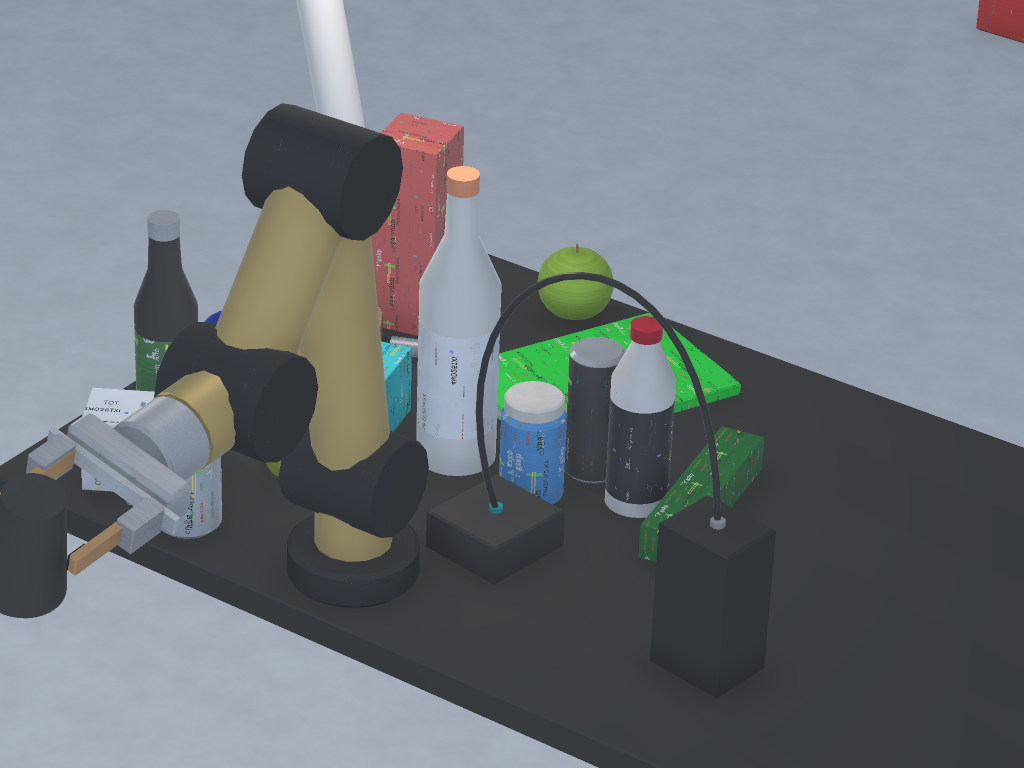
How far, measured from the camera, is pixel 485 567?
3.002m

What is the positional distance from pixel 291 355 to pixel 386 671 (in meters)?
0.367

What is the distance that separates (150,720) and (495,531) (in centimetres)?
94.4

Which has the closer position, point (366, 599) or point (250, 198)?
point (250, 198)

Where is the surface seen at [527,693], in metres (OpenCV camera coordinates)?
(0.013, 0.265, 2.867)

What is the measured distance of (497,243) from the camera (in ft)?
15.835

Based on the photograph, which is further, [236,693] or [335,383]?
[236,693]

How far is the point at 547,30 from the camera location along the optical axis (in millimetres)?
5453

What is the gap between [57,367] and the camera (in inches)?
176.76

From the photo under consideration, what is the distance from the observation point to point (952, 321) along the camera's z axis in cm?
467.3

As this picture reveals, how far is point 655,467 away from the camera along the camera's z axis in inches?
121.40

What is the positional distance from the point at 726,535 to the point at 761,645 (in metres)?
0.123

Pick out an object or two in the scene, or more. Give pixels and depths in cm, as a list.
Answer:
- jar [534,439]: 306.6 cm
- cup [32,546]: 252.6 cm

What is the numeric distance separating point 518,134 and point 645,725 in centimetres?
239.3

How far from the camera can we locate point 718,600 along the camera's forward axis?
281.9 centimetres

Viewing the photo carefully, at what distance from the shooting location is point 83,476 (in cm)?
311.1

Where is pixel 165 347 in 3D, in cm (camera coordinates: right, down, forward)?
(-32.4, -3.4, 313.2)

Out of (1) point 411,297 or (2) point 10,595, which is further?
(1) point 411,297
